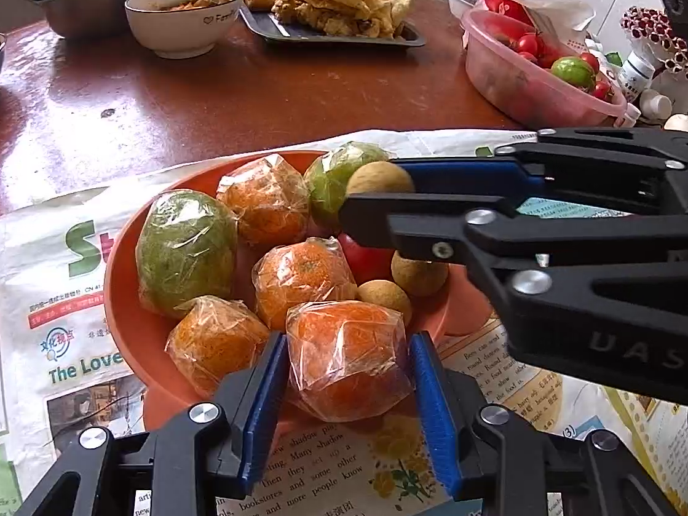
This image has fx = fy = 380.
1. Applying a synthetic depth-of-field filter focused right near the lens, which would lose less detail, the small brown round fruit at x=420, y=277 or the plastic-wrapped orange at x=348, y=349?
the plastic-wrapped orange
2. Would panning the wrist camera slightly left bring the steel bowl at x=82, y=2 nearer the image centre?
yes
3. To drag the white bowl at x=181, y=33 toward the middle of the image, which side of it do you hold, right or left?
right
